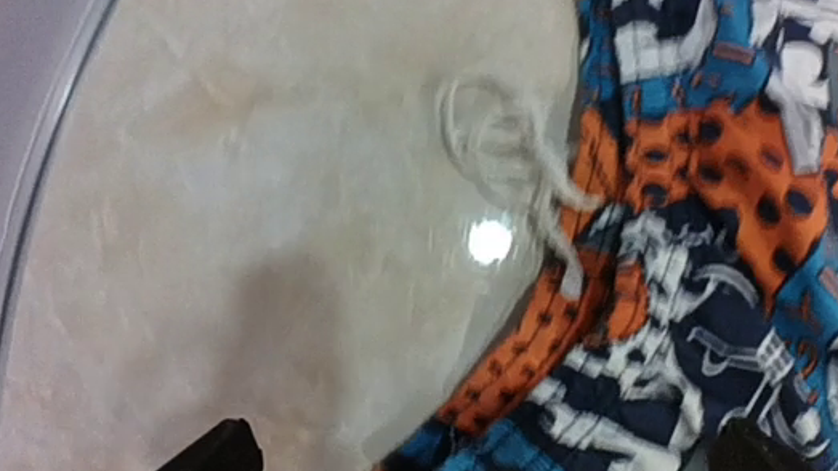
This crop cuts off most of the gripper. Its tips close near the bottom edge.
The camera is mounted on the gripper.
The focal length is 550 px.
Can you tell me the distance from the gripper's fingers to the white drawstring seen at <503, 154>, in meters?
about 0.140 meters
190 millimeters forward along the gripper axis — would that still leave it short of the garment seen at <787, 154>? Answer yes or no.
no
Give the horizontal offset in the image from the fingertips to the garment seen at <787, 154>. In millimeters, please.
113 millimeters to the right
